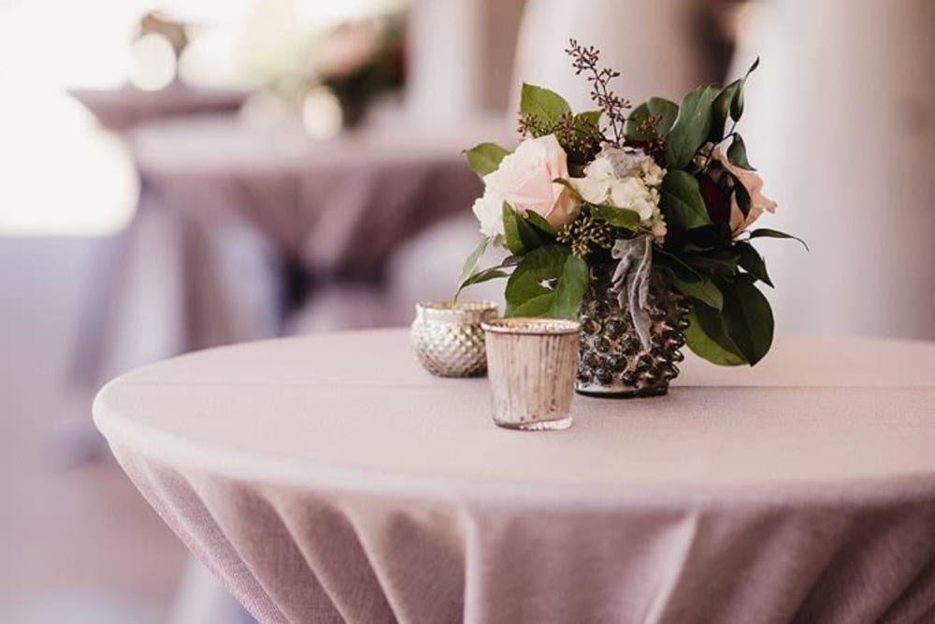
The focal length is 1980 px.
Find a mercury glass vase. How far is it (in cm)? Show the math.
Pixel: (623, 341)
Edge pixels: (616, 397), (653, 271)
Size in pixels = √((653 − 616)² + (397 − 271)²) = 131 px
Real size ≈ 9.7 cm
Depth = focal length × real size ÷ size in pixels = 1980 × 9.7 ÷ 131 = 146.6 cm
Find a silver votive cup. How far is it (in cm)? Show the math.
Pixel: (532, 371)
Edge pixels: (530, 318), (534, 430)
Size in pixels = √((534 − 530)² + (430 − 318)²) = 112 px
Real size ≈ 7.7 cm
Depth = focal length × real size ÷ size in pixels = 1980 × 7.7 ÷ 112 = 136.1 cm
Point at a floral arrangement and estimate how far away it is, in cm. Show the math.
Pixel: (629, 209)
Edge pixels: (467, 150), (769, 279)
Size in pixels = √((769 − 467)² + (279 − 150)²) = 328 px
Real size ≈ 24.0 cm
Depth = focal length × real size ÷ size in pixels = 1980 × 24.0 ÷ 328 = 144.9 cm
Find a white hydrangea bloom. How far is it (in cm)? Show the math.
Pixel: (625, 185)
Edge pixels: (591, 162), (665, 222)
Size in pixels = √((665 − 591)² + (222 − 162)²) = 95 px
Real size ≈ 6.8 cm
Depth = focal length × real size ÷ size in pixels = 1980 × 6.8 ÷ 95 = 141.7 cm
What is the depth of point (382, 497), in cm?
124.0
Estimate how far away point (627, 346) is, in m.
1.46
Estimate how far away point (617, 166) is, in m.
1.41
